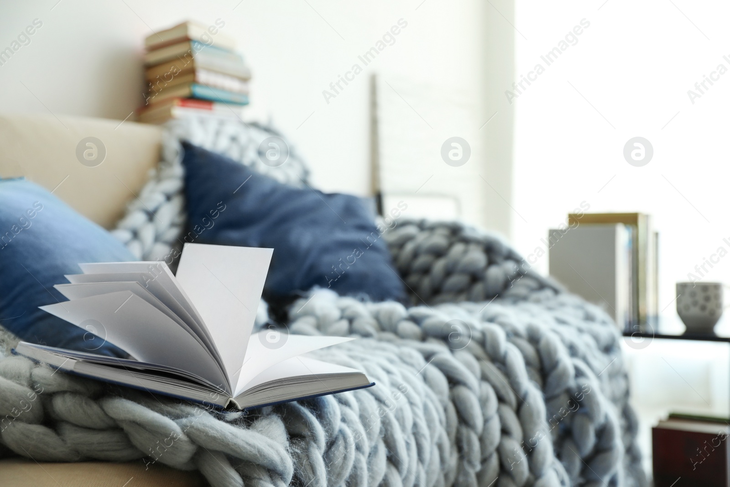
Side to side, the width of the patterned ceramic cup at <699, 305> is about 8 cm.
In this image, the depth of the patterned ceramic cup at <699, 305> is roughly 130 cm.
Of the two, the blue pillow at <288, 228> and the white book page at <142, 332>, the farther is the blue pillow.
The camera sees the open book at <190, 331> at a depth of 71 cm.
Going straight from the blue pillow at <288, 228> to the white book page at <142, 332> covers 47 cm.
